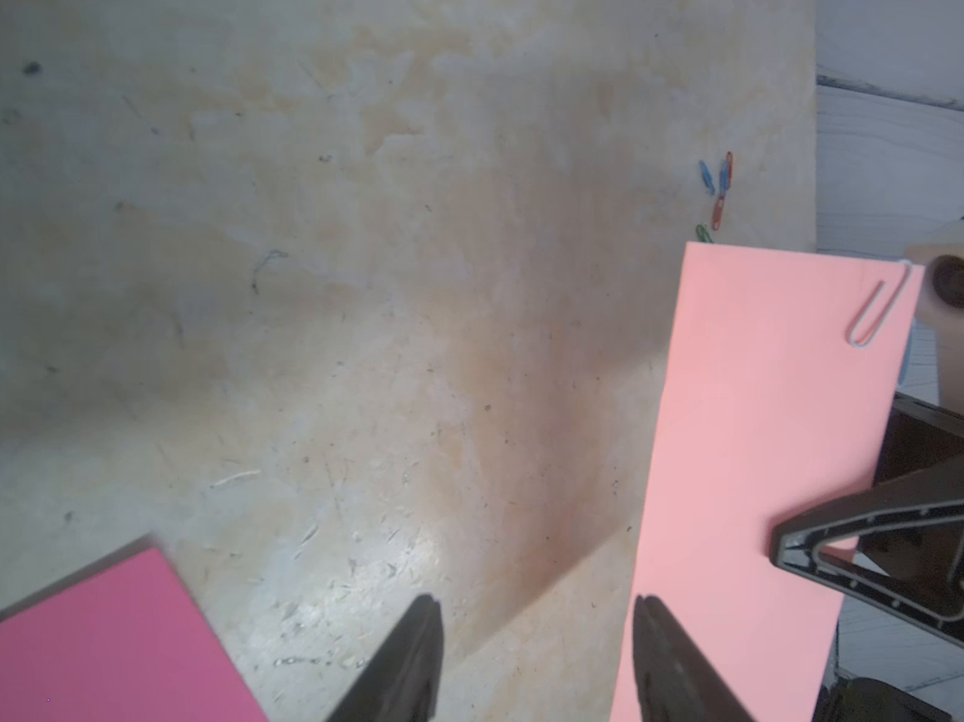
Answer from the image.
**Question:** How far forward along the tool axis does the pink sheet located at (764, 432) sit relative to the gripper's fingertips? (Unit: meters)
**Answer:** 0.054 m

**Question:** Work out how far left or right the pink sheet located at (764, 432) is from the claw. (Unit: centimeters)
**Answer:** right by 8.0 cm

